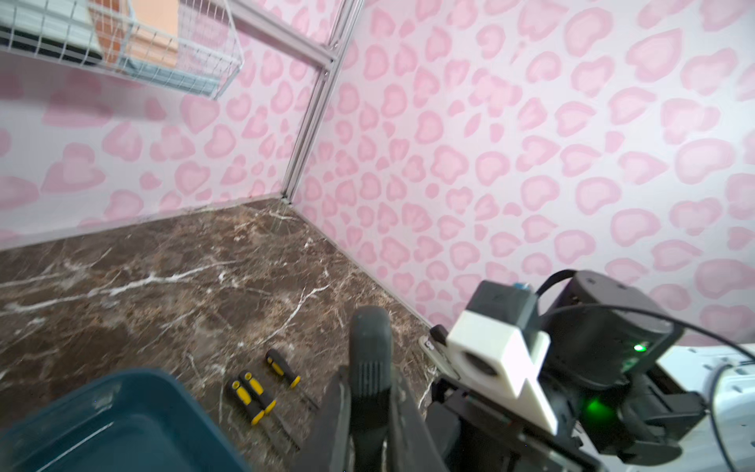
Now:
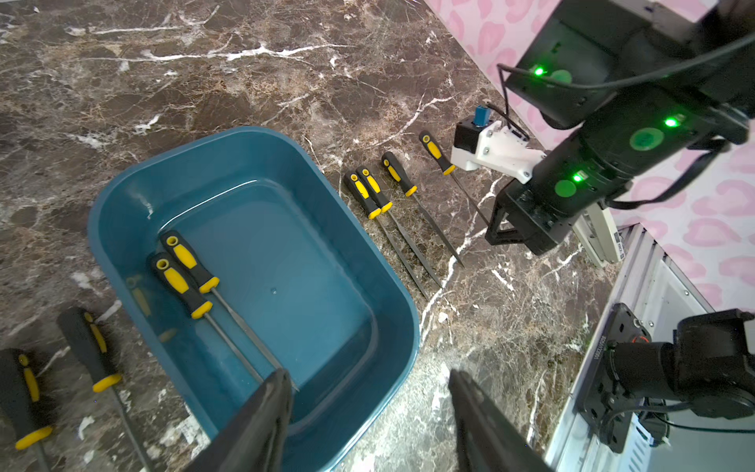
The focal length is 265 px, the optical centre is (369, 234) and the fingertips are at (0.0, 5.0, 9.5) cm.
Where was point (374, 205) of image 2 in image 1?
[257, 408]
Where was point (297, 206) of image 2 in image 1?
[167, 438]
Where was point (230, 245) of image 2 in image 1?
out of view
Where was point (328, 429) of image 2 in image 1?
out of view
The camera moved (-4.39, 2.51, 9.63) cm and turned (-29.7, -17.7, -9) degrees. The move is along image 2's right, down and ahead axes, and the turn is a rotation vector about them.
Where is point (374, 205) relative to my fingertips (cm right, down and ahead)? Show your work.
In image 1: (257, 408)
Lens distortion: small, but non-square pixels can throw off triangulation
Depth: about 32.1 cm
Right of the camera: about 0.7 cm
Down from the camera: about -3.3 cm
Offset = (right, down, depth) - fingertips = (0.7, -3.3, 32.1) - (0.0, 5.0, 9.5) = (0.7, -8.3, 22.6) cm
Between the fingers? no
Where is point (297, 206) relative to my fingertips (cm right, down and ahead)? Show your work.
In image 1: (167, 438)
Lens distortion: small, but non-square pixels can throw off triangulation
Depth: about 29.0 cm
Right of the camera: about -7.9 cm
Down from the camera: about -2.9 cm
Offset = (right, down, depth) - fingertips = (-7.9, -2.9, 29.0) - (0.0, 5.0, 9.5) = (-7.9, -7.9, 19.5) cm
Between the fingers? no
